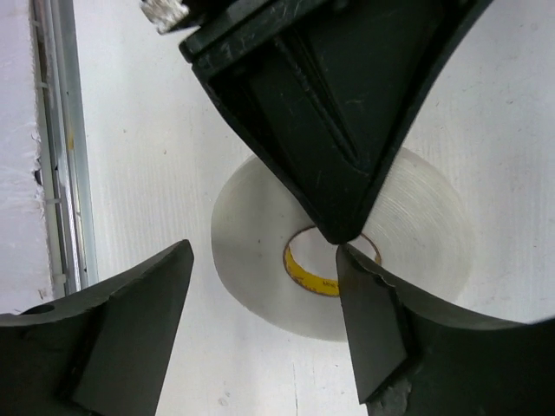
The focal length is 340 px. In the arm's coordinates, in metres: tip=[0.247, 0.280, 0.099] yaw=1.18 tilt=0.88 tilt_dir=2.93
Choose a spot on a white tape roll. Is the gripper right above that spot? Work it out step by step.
White tape roll: pixel (419, 229)
Where the gripper would land: (294, 234)
Offset right in the picture ~ 0.066 m
Offset up in the picture ~ 0.011 m
Picture right, in the arm's axes = (cos(yaw), sin(yaw)) = (cos(1.18), sin(1.18)) = (0.381, 0.925)
Picture up, in the arm's axes = (-sin(yaw), cos(yaw)) = (-0.925, 0.381)
Move = offset right * picture right + offset up * picture up = 0.066 * (0.381, 0.925) + 0.011 * (-0.925, 0.381) = (0.015, 0.065) m
Target = tip + move = (0.247, 0.280) + (0.015, 0.065) = (0.262, 0.345) m
Distance to move = sqrt(0.015**2 + 0.065**2) = 0.067 m
Lined up (within 0.02 m)? 0.067 >= 0.02, so no
